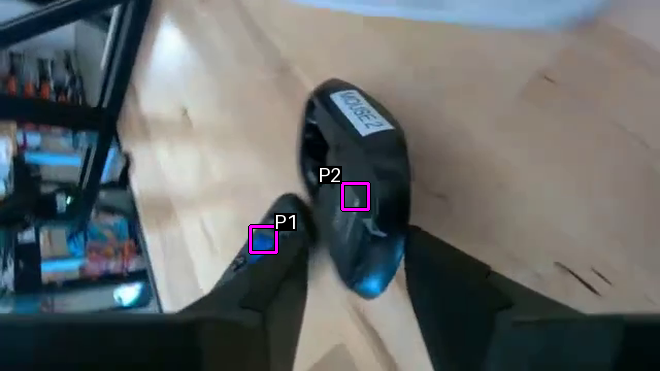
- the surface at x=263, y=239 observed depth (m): 0.21
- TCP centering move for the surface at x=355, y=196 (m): left 0.00 and up 0.01
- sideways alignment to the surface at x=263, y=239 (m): left 0.05
